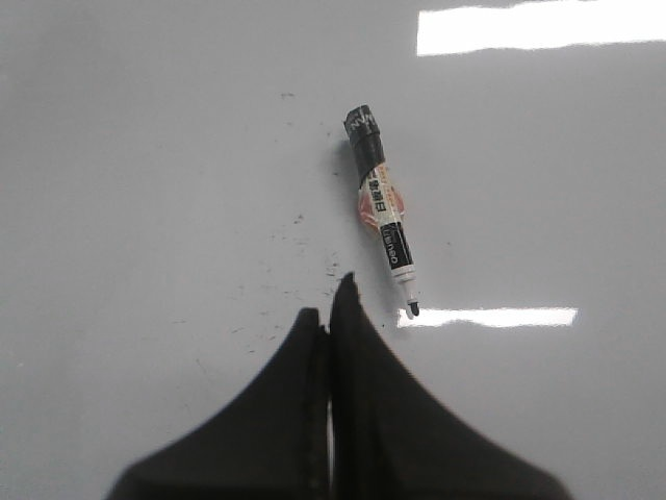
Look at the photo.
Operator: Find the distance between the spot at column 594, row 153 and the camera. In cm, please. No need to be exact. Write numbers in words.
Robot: thirty-four centimetres
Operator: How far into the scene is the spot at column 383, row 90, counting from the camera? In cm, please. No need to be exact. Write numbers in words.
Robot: thirty-six centimetres
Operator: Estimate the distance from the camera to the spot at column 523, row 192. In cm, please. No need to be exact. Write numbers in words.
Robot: thirty-four centimetres
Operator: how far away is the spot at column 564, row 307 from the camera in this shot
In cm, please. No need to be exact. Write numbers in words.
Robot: thirty-two centimetres
